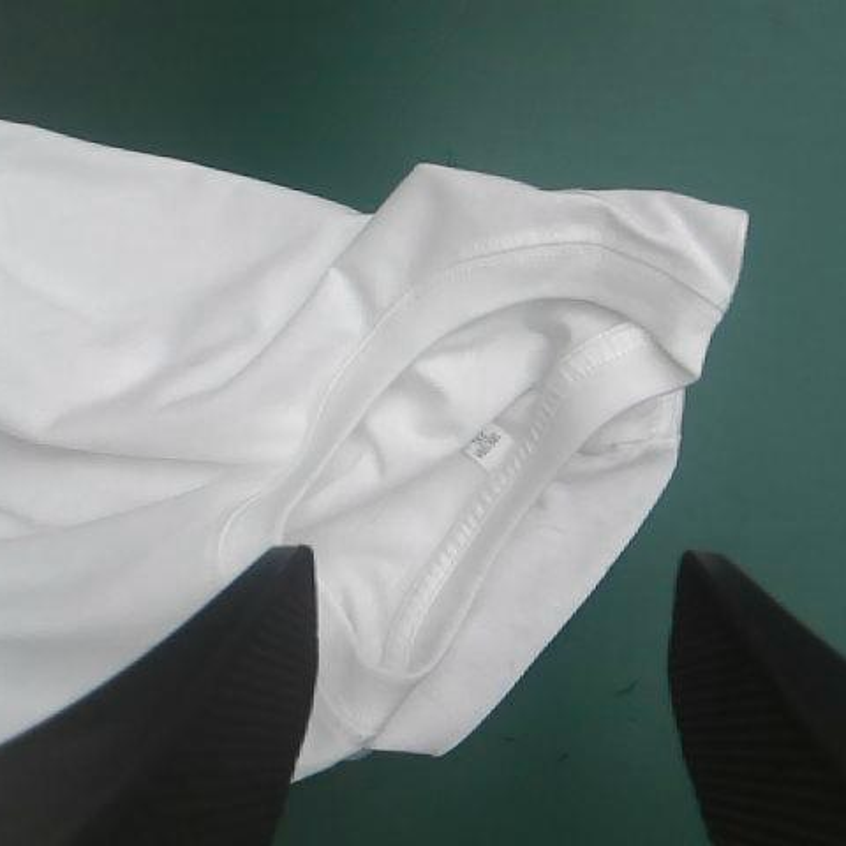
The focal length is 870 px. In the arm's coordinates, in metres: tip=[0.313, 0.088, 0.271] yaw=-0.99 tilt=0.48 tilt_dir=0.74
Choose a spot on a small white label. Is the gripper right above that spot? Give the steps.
Small white label: pixel (482, 443)
Spot straight below the gripper: (527, 531)
Error right in the image ≈ -0.016 m
Error up in the image ≈ 0.031 m
Image right, in the arm's axes = (cos(yaw), sin(yaw)) = (cos(-0.99), sin(-0.99)) = (0.549, -0.836)
Image up, in the arm's axes = (-sin(yaw), cos(yaw)) = (0.836, 0.549)
Move = error right × image right + error up × image up = -0.016 × (0.549, -0.836) + 0.031 × (0.836, 0.549) = (0.017, 0.030) m
Target = tip + move = (0.313, 0.088) + (0.017, 0.030) = (0.330, 0.118) m
Distance to move = √(0.017² + 0.030²) = 0.034 m
Lined up (within 0.02 m)? 0.034 ≥ 0.02, so no
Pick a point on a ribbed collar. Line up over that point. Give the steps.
Ribbed collar: pixel (450, 547)
Spot straight below the gripper: (527, 531)
Error right in the image ≈ -0.026 m
Error up in the image ≈ -0.005 m
Image right, in the arm's axes = (cos(yaw), sin(yaw)) = (cos(-0.99), sin(-0.99)) = (0.549, -0.836)
Image up, in the arm's axes = (-sin(yaw), cos(yaw)) = (0.836, 0.549)
Move = error right × image right + error up × image up = -0.026 × (0.549, -0.836) + (-0.005) × (0.836, 0.549) = (-0.018, 0.019) m
Target = tip + move = (0.313, 0.088) + (-0.018, 0.019) = (0.295, 0.107) m
Distance to move = √((-0.018)² + 0.019²) = 0.026 m
Already lined up (within 0.02 m)? 0.026 ≥ 0.02, so no
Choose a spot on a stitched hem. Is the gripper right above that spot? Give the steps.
Stitched hem: pixel (621, 279)
Spot straight below the gripper: (527, 531)
Error right in the image ≈ 0.031 m
Error up in the image ≈ 0.085 m
Image right, in the arm's axes = (cos(yaw), sin(yaw)) = (cos(-0.99), sin(-0.99)) = (0.549, -0.836)
Image up, in the arm's axes = (-sin(yaw), cos(yaw)) = (0.836, 0.549)
Move = error right × image right + error up × image up = 0.031 × (0.549, -0.836) + 0.085 × (0.836, 0.549) = (0.088, 0.021) m
Target = tip + move = (0.313, 0.088) + (0.088, 0.021) = (0.401, 0.109) m
Distance to move = √(0.088² + 0.021²) = 0.090 m
Lined up (within 0.02 m)? 0.090 ≥ 0.02, so no
